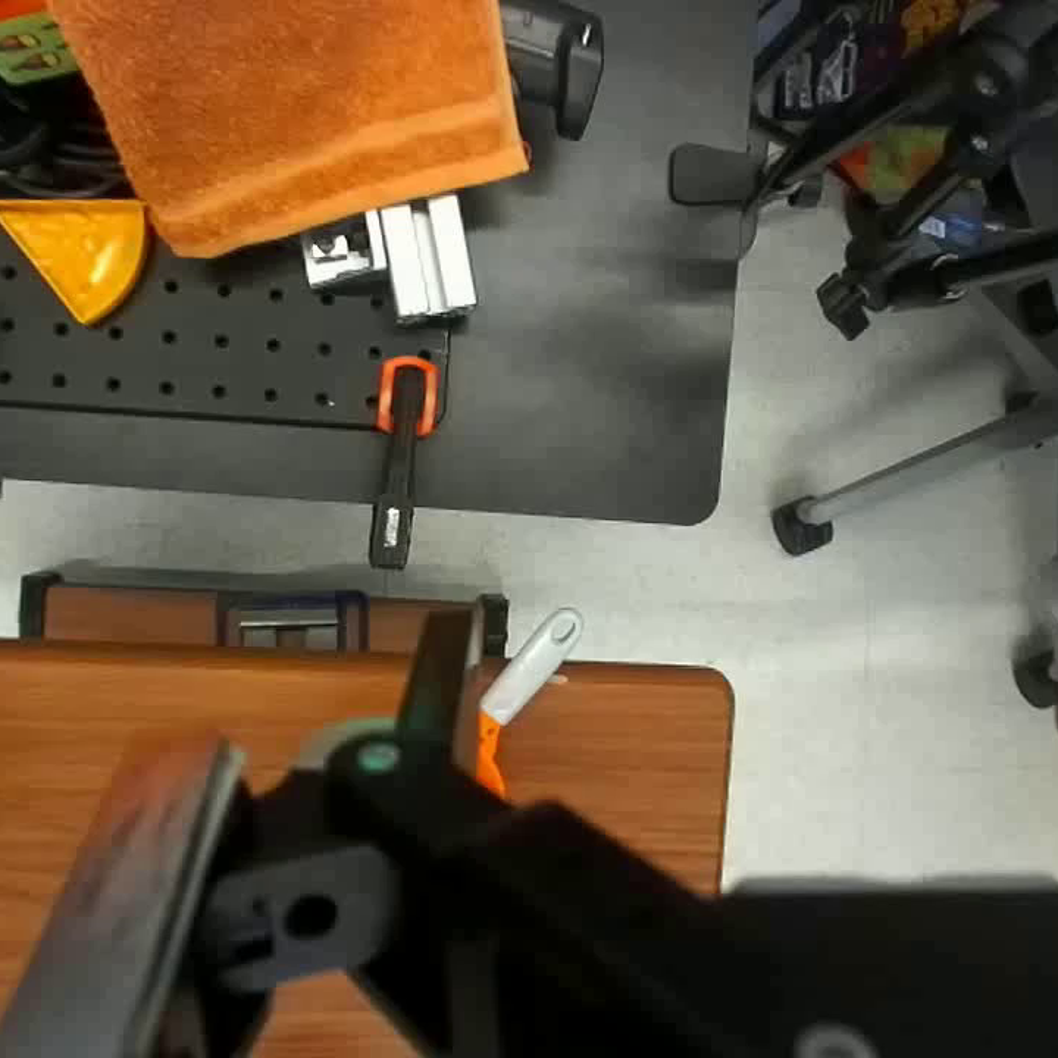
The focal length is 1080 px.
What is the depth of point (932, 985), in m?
0.084
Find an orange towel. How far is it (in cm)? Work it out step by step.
Position in the image: (303, 118)
Opposite edges: (106, 129), (517, 129)
Apparent span = 517 - 106 = 411 px
Real span ≈ 17.5 cm
Distance from the camera = focal length × real span / apparent span = 1080 × 17.5 / 411 = 46.0 cm
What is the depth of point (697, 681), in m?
0.559
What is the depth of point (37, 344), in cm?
52.7
